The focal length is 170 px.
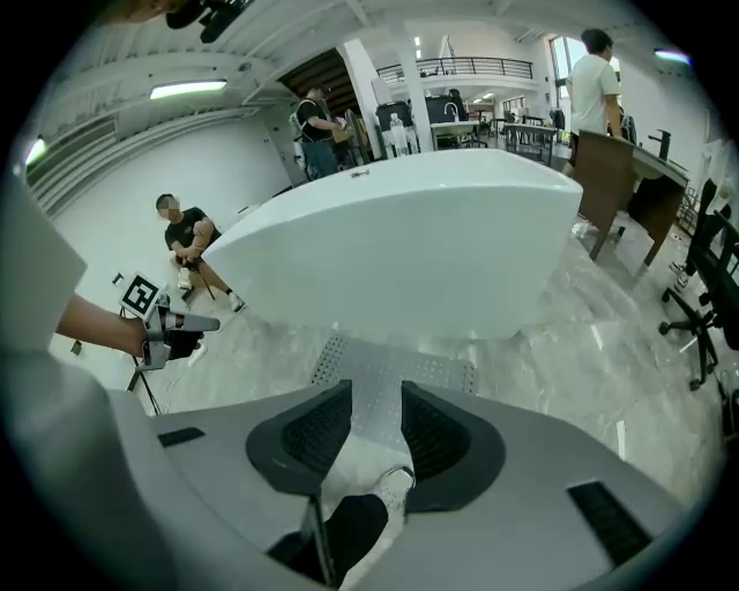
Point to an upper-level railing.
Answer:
[485,67]

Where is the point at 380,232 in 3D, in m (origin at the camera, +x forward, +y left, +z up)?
(0.395, -0.019, 0.150)

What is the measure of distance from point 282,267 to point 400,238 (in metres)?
0.432

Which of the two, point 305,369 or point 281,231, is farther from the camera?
point 305,369

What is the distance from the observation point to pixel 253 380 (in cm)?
78.3

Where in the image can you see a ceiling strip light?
(191,88)

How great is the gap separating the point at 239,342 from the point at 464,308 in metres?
1.339

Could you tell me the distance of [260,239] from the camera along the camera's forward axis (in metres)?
0.500

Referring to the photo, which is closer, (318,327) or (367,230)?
(367,230)

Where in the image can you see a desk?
(629,172)

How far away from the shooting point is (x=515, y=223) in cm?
28.9

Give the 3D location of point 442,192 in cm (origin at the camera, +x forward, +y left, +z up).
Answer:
(29.5, -13.6, 20.3)

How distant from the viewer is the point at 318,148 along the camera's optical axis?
1.865 meters

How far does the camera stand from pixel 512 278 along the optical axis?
38.8cm

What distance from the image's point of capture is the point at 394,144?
6.608 ft

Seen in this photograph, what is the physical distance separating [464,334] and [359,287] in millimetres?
439

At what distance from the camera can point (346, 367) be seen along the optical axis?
2.334 feet

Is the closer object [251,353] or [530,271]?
[530,271]

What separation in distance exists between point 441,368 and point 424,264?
1.340 ft

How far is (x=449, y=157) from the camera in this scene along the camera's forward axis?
0.636 metres
